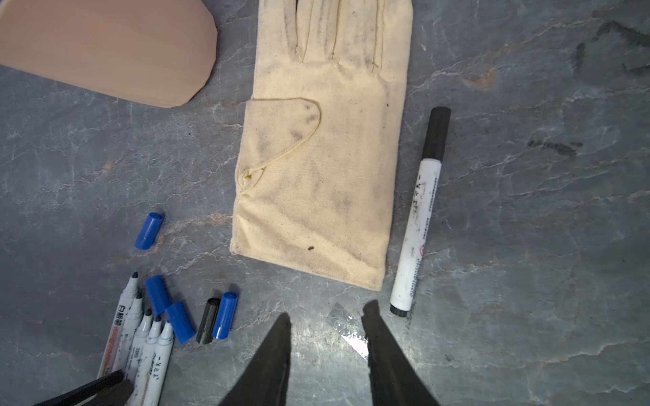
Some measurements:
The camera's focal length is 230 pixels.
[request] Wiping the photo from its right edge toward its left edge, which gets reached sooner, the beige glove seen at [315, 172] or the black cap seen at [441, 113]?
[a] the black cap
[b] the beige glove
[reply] [a] the black cap
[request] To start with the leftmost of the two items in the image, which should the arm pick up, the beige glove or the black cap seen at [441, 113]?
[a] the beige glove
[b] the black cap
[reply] [a] the beige glove
